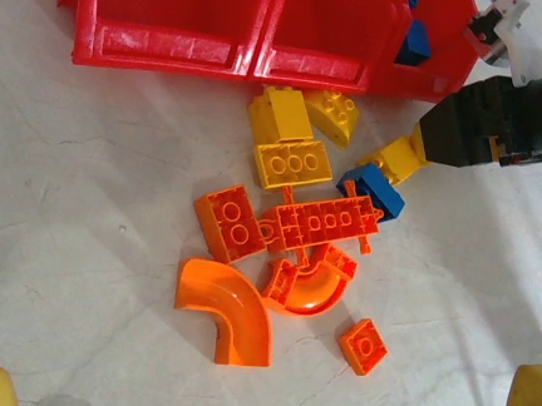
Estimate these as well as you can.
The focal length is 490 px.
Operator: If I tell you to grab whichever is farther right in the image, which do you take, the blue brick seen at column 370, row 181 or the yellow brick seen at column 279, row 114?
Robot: the blue brick
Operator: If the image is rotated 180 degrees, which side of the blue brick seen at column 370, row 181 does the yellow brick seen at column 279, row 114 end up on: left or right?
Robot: right
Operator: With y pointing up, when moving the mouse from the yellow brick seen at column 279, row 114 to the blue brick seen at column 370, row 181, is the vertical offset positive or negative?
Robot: negative
